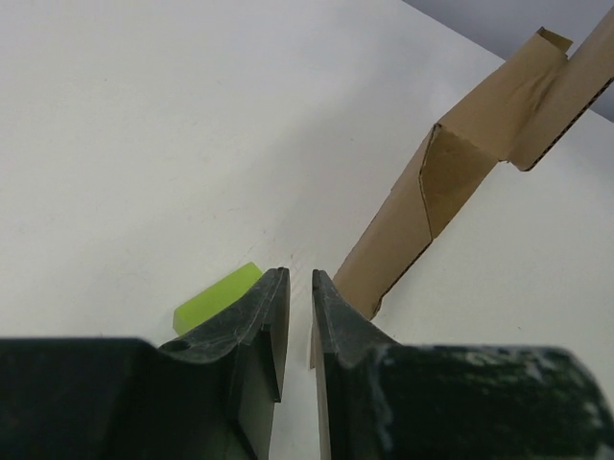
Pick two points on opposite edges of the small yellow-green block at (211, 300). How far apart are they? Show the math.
Actual size ≈ 5.4 cm
Opposite edges: (173, 325), (260, 270)
Apparent size = sqrt((260 - 173)^2 + (325 - 270)^2) = 103 px
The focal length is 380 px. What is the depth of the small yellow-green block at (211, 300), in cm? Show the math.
Distance from the camera = focal length * actual size / apparent size = 380 * 5.4 / 103 = 19.9 cm
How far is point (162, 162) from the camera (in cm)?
26.6
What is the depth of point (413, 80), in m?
0.452
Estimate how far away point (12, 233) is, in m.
0.206
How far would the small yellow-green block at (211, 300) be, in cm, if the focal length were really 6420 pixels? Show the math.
Distance from the camera = focal length * actual size / apparent size = 6420 * 5.4 / 103 = 336.6 cm
